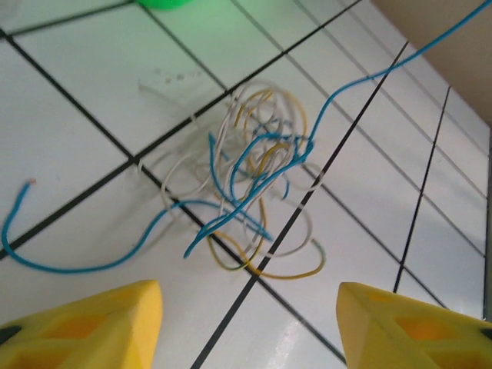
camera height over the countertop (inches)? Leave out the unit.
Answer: 6.4
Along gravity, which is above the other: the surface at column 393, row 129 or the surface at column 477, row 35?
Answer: surface at column 477, row 35
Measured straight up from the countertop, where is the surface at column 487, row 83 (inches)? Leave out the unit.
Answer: 0.9
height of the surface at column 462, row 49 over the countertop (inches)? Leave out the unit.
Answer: 1.2
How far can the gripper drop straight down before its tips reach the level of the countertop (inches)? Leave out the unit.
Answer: 3.0
